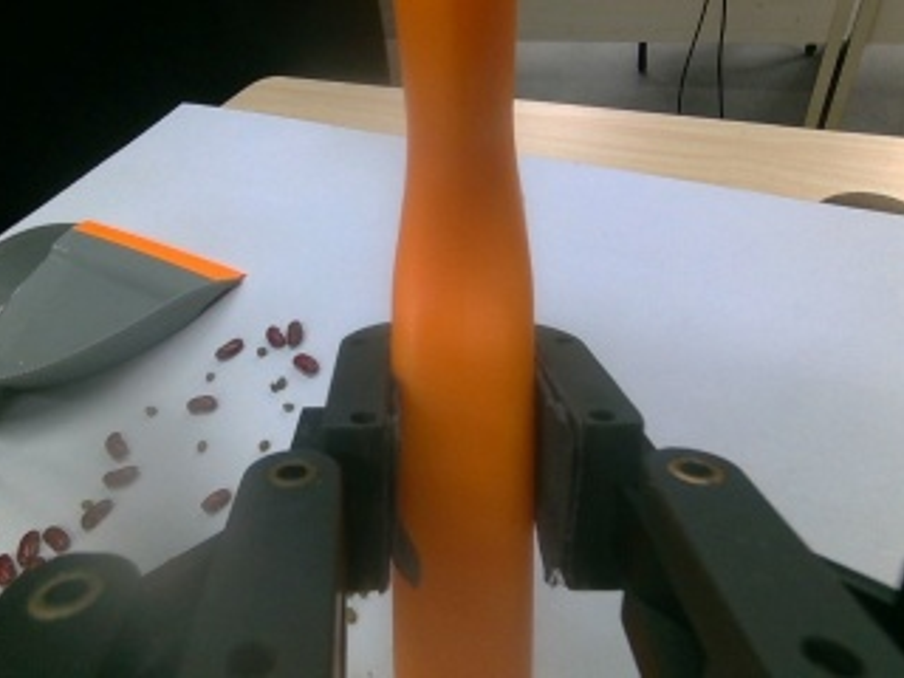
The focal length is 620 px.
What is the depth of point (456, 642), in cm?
8.7
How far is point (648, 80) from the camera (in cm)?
164.9
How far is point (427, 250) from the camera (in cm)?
8.6
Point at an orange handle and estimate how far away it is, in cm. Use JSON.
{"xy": [461, 275], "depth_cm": 8.5}
